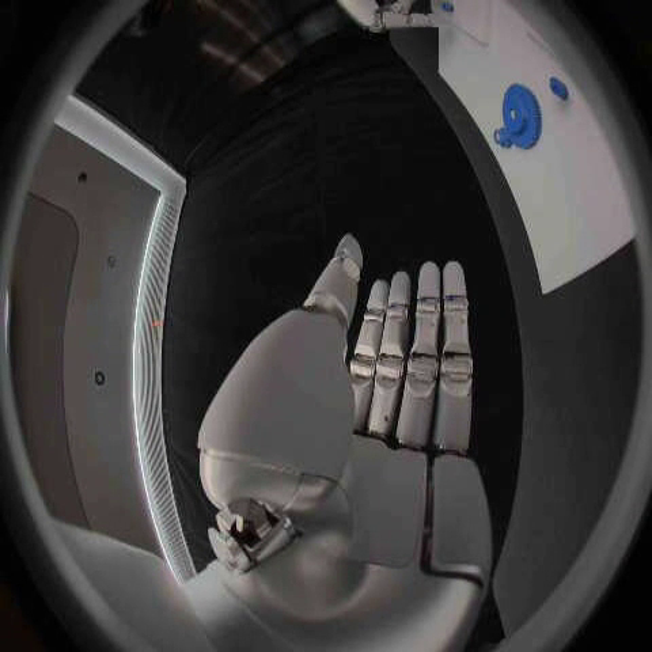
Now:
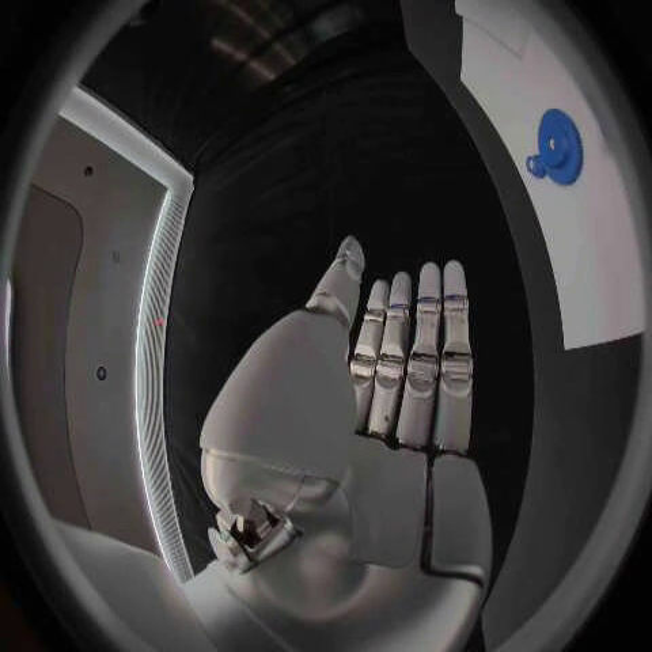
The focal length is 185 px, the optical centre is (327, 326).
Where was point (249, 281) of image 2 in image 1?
[244, 276]
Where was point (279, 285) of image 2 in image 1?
[274, 278]
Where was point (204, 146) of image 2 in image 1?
[196, 148]
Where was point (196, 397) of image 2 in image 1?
[194, 395]
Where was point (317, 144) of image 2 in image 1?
[307, 142]
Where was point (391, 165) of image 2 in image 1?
[379, 158]
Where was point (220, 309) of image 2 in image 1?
[217, 305]
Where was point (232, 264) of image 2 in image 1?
[228, 261]
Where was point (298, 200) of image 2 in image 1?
[290, 196]
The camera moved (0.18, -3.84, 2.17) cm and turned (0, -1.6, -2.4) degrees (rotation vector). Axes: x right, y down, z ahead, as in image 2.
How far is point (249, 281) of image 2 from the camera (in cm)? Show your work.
Same point in image 1: (244, 276)
Lens distortion: too large to triangulate
Estimated depth ≈ 80.3 cm
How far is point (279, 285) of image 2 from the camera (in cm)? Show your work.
Same point in image 1: (274, 278)
Lens distortion: too large to triangulate
Estimated depth ≈ 73.5 cm
